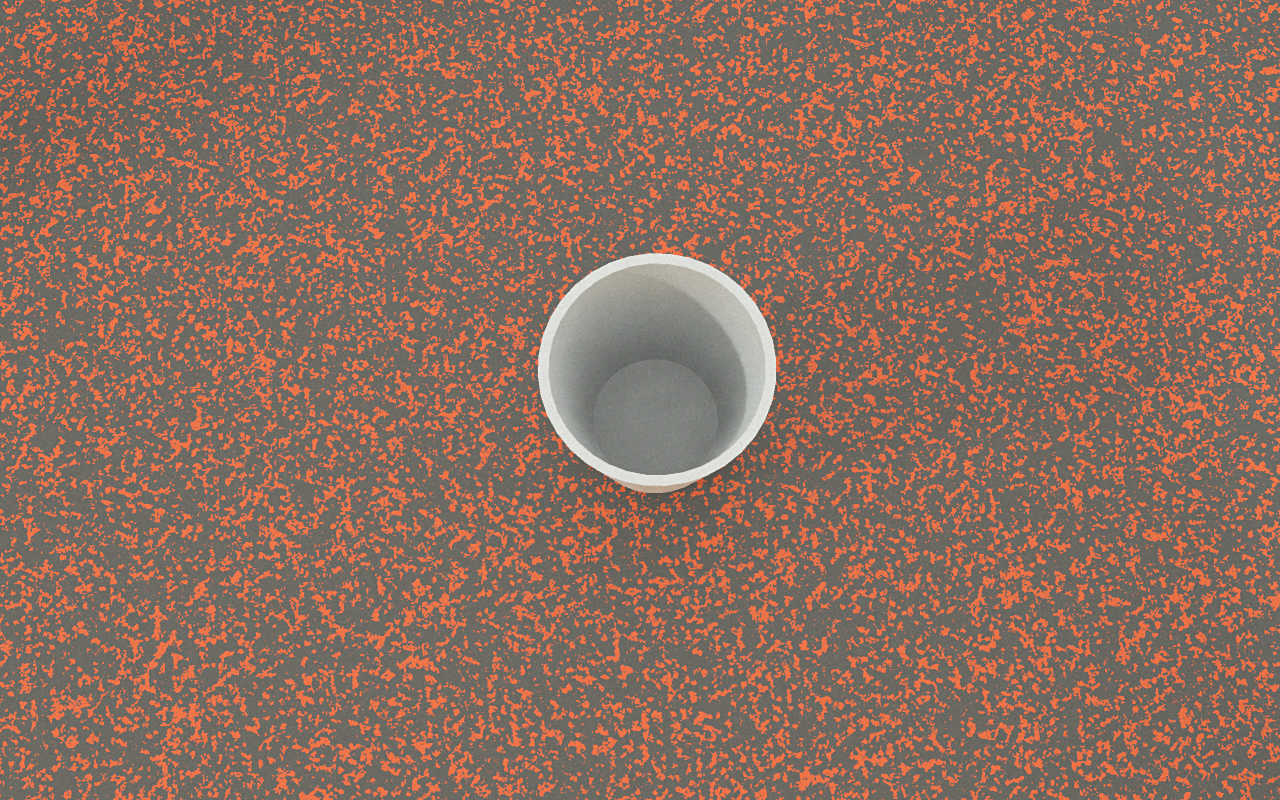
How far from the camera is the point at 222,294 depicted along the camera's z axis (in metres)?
0.547

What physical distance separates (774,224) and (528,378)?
9.8 centimetres

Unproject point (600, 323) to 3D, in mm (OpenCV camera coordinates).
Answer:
(-12, -23, 492)

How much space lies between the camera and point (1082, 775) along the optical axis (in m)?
0.514

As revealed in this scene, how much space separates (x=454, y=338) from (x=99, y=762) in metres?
0.176

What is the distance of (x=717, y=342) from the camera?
19.70 inches

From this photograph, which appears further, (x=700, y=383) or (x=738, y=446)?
(x=700, y=383)

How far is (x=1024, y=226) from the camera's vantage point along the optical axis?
551 millimetres

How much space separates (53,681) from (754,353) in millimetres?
249

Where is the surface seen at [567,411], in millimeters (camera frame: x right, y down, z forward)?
(-21, 3, 481)

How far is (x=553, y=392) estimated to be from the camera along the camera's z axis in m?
0.462

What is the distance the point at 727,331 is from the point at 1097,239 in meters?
0.147

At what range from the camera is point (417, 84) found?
0.562 metres

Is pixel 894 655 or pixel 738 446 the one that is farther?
pixel 894 655

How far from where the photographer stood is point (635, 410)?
1.753 ft

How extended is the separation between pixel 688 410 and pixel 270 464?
0.454 ft

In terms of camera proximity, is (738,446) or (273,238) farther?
(273,238)

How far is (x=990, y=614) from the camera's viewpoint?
20.64 inches

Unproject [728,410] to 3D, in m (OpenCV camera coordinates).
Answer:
(0.028, 0.003, 0.515)

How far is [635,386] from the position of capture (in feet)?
1.758

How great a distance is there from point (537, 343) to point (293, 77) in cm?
12.8
